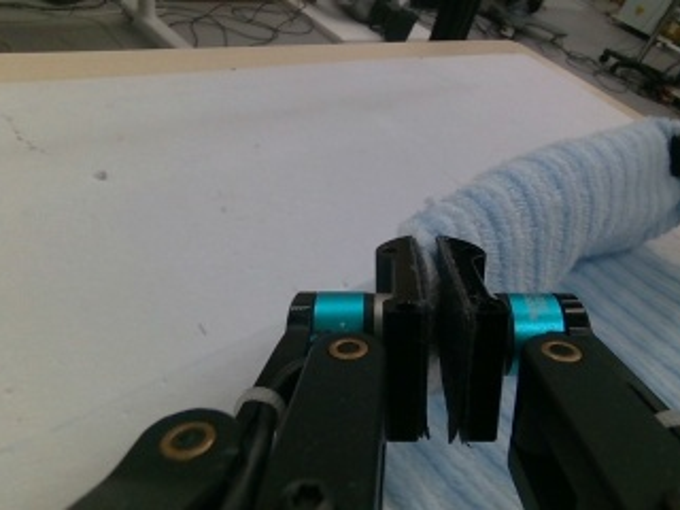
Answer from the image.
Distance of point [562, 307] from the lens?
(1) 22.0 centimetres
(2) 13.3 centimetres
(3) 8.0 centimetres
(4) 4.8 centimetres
(3)
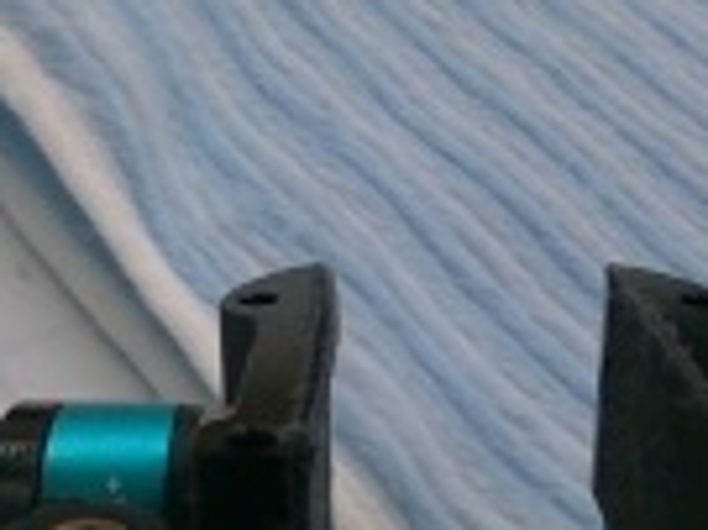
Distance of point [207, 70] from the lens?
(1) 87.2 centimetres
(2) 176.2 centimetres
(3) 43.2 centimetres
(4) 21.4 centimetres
(4)
